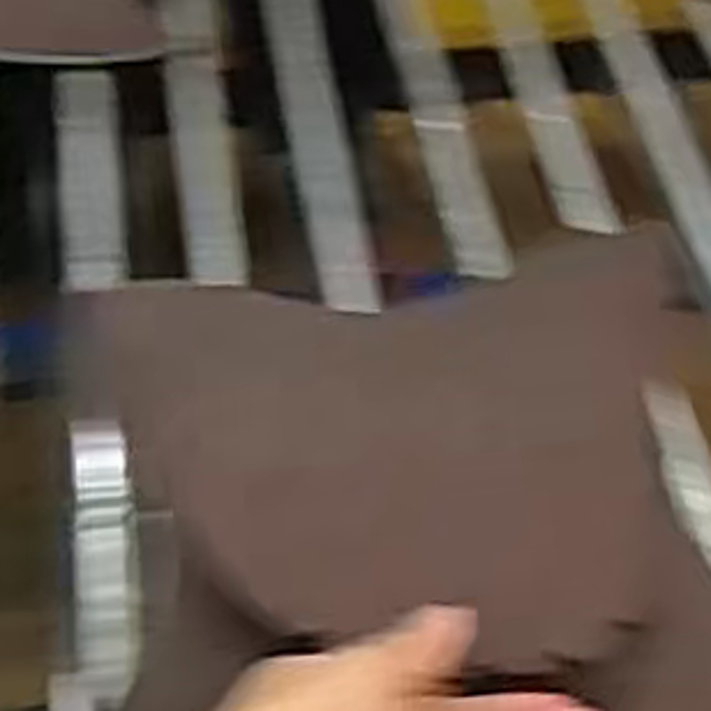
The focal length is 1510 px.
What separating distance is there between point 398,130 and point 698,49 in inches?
7.15

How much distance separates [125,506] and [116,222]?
0.16m

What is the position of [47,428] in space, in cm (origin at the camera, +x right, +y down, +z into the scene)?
(-12.2, 2.8, 62.8)

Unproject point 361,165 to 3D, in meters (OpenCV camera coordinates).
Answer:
(0.003, -0.092, 0.732)

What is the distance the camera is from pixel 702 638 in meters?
0.56

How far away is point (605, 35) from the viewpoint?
801mm

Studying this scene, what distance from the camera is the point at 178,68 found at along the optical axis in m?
0.78

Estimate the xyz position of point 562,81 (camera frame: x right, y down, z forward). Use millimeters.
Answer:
(107, -142, 772)

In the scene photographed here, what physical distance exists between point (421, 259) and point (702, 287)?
0.13 metres

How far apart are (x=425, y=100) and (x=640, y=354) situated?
0.19 metres

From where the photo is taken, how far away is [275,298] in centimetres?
67.8

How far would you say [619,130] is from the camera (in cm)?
75.1

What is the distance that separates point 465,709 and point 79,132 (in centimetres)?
37.2

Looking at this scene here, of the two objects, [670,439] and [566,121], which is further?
[566,121]

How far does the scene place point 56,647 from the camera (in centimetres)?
56.5

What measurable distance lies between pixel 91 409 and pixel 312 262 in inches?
4.84

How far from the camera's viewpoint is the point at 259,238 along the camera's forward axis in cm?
70.2

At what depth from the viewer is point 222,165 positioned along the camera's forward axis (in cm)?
73.0

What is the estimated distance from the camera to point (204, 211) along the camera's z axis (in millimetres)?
712
